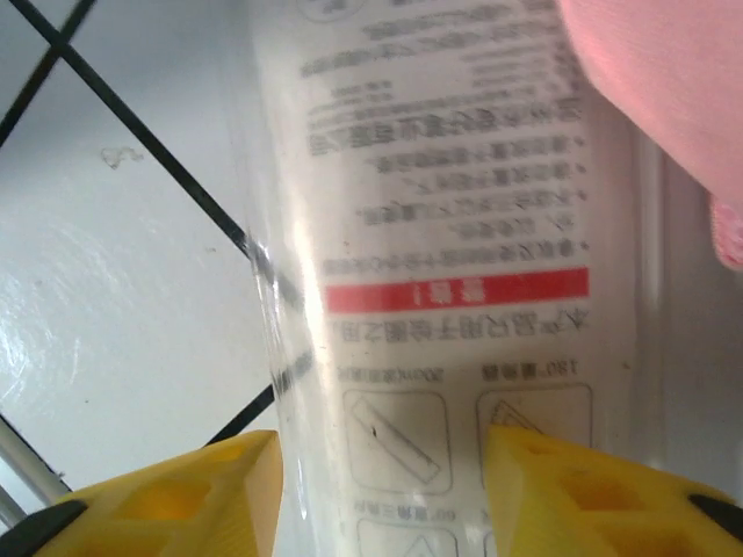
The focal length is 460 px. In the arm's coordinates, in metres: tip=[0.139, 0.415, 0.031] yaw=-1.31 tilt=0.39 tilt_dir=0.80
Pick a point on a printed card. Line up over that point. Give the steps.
Printed card: at (453, 232)
Going straight down, the gripper lands at: (381, 452)
Offset right in the image ≈ 0.014 m
Offset up in the image ≈ 0.045 m
Image right, in the arm's axes = (cos(yaw), sin(yaw)) = (cos(-1.31), sin(-1.31)) = (0.258, -0.966)
Image up, in the arm's axes = (-sin(yaw), cos(yaw)) = (0.966, 0.258)
Move = offset right × image right + offset up × image up = 0.014 × (0.258, -0.966) + 0.045 × (0.966, 0.258) = (0.047, -0.002) m
New position = tip + move = (0.139, 0.415) + (0.047, -0.002) = (0.186, 0.413) m
Length of the move = √(0.047² + (-0.002)²) = 0.047 m
Already lined up (within 0.02 m)? 0.047 ≥ 0.02, so no
